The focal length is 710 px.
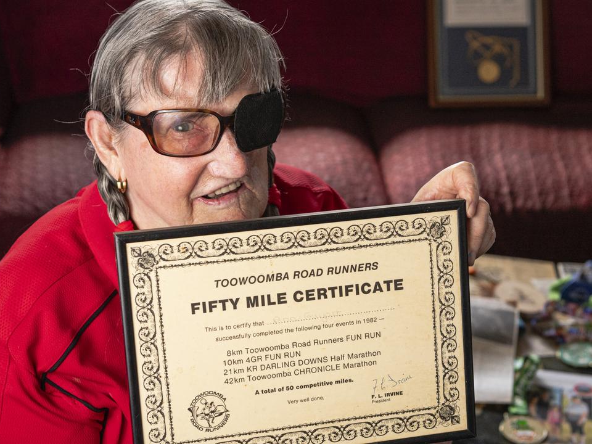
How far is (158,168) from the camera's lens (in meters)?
1.04

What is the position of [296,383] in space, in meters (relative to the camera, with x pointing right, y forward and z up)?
(0.00, 0.92, -0.21)

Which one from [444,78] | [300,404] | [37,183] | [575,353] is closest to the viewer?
[300,404]

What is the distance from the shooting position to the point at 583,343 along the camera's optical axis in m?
1.60

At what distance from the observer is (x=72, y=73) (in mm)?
2512

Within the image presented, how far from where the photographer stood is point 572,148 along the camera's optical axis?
2.20 meters

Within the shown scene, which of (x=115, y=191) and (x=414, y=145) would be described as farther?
(x=414, y=145)

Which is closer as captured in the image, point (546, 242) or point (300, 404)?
point (300, 404)

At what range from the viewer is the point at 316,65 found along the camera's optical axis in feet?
8.47

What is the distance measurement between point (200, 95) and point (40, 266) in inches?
13.2

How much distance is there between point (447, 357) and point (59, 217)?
629 mm

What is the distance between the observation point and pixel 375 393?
0.93 m

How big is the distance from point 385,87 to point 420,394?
1836mm

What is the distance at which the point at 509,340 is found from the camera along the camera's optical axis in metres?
1.60

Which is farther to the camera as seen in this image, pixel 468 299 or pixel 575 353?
pixel 575 353

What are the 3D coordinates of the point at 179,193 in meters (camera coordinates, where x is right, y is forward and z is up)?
(-0.17, 1.04, 0.04)

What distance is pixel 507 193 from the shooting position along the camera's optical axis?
6.81ft

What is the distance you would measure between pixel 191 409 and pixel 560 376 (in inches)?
36.6

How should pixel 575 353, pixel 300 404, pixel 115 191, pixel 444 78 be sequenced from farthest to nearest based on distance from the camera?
pixel 444 78
pixel 575 353
pixel 115 191
pixel 300 404

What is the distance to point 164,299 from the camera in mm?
876

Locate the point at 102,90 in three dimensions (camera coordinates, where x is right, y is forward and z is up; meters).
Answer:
(-0.28, 1.05, 0.19)

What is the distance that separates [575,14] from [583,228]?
895mm

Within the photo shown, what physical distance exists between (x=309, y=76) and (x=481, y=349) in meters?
1.35
